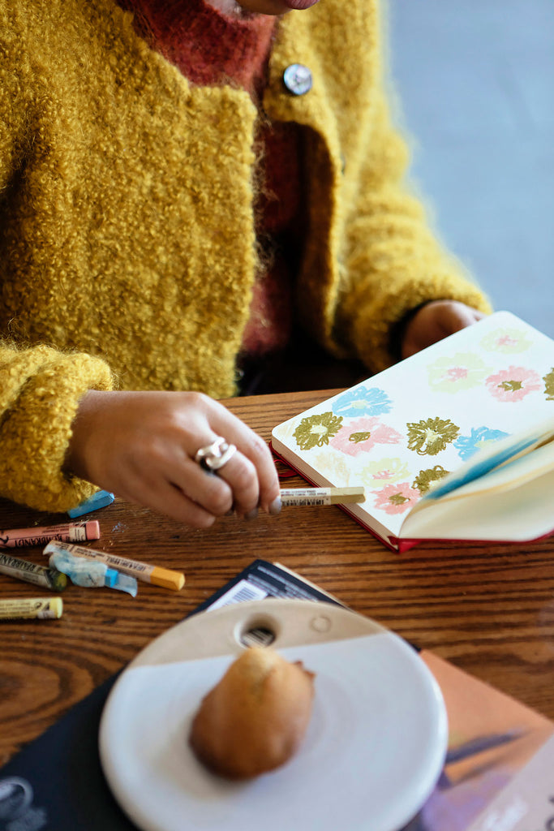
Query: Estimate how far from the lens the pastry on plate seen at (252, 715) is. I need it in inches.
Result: Estimated at 18.6 inches.
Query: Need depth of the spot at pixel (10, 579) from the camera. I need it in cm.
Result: 59.5 centimetres.
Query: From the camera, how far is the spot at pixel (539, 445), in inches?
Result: 24.3 inches from the camera.
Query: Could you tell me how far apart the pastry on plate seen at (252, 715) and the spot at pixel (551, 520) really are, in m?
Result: About 0.199 metres apart.
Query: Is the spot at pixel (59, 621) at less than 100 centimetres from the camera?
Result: Yes
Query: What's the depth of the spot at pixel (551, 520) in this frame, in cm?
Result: Approximately 57.4 centimetres.
